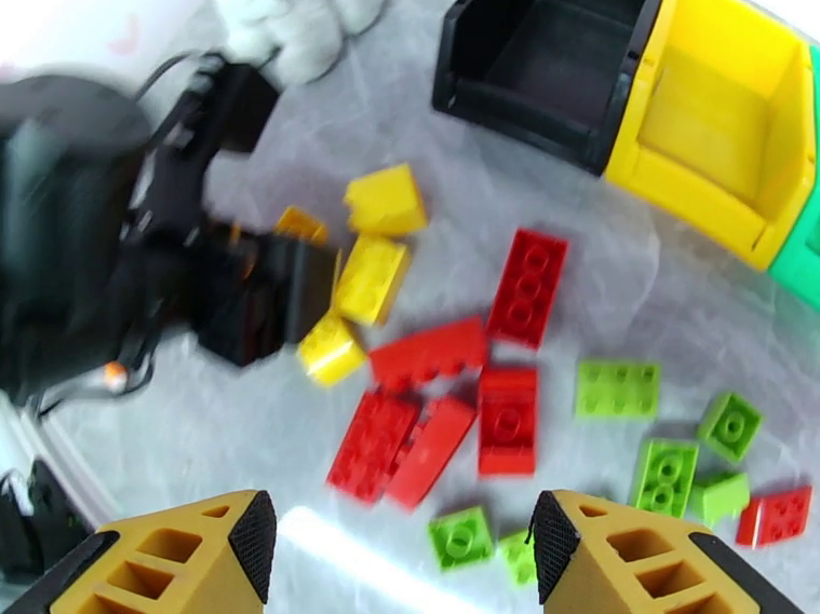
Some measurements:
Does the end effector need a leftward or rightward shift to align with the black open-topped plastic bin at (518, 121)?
right

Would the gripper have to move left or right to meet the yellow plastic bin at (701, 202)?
right

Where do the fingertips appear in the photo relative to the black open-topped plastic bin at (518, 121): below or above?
below

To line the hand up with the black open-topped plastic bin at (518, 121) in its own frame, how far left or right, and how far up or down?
0.069 m to the right, 0.056 m up

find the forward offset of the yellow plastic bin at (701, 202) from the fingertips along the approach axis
~0.153 m

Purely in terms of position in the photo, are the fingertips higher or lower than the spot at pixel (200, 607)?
higher

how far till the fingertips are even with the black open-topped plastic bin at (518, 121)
~0.217 m

